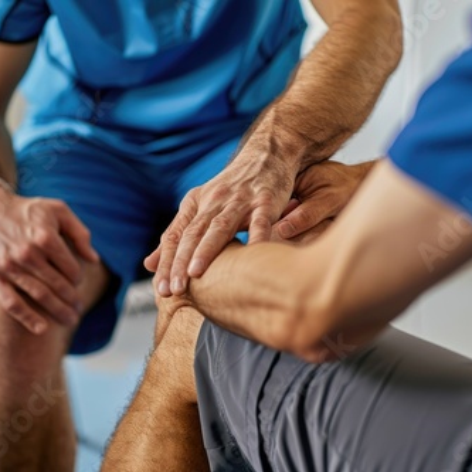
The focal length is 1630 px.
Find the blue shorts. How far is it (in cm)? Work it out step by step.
Pixel: (114, 207)
Opposite edges: (102, 346), (116, 156)
Size in the image = √((116 − 102)² + (346 − 156)²) = 191 px
Physical size ≈ 27.0 cm
Depth = focal length × physical size ÷ size in the image = 1630 × 27.0 ÷ 191 = 230.4 cm
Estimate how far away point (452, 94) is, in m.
1.450
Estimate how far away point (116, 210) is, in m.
2.289
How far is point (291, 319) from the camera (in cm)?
152.6
